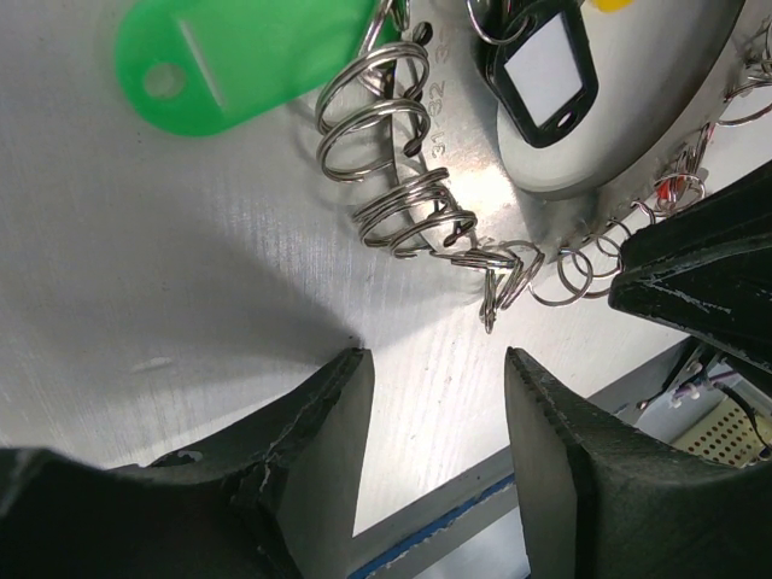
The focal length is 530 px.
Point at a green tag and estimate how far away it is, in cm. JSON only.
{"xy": [218, 59], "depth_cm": 8.0}
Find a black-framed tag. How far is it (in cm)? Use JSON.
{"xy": [538, 69], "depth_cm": 11.5}
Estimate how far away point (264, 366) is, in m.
0.131
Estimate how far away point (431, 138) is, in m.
0.118
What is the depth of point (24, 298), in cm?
8.5
